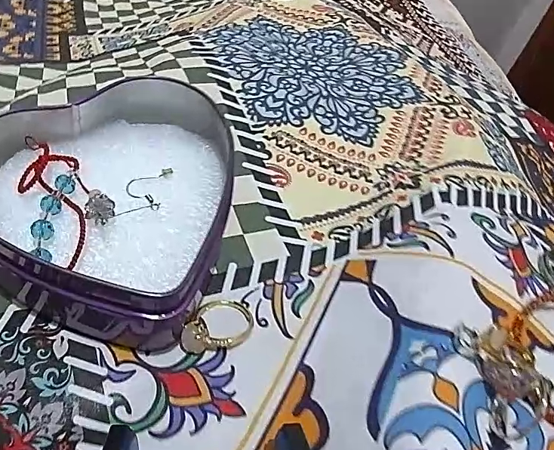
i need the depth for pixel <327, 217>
0.192 m.
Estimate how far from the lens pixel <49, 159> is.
0.153 m.
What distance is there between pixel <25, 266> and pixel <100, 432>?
0.054 m.
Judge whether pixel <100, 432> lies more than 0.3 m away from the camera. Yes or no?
No.
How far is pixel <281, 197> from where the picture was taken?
0.197 m.
